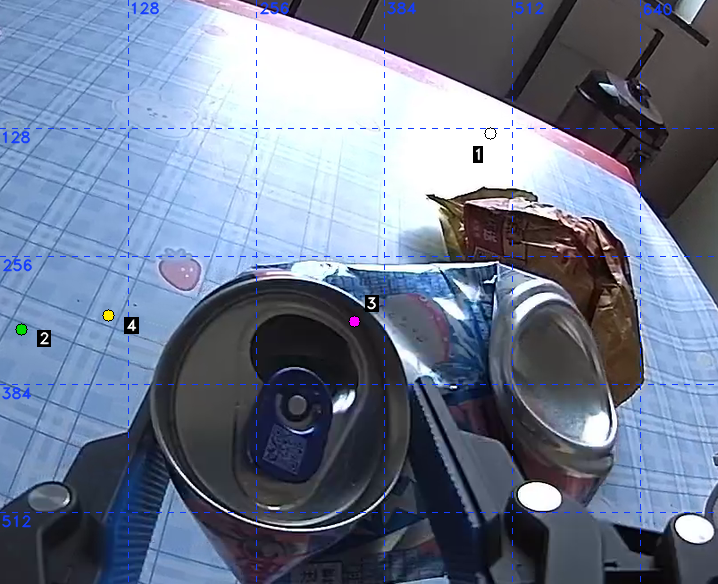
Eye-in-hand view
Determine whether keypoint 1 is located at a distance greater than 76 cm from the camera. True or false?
false
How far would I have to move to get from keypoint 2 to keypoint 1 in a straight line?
49.3 cm
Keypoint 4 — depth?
25.9 cm
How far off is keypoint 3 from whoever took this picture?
10.9 cm
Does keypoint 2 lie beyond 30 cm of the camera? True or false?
false
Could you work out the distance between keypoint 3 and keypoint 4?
19.6 cm
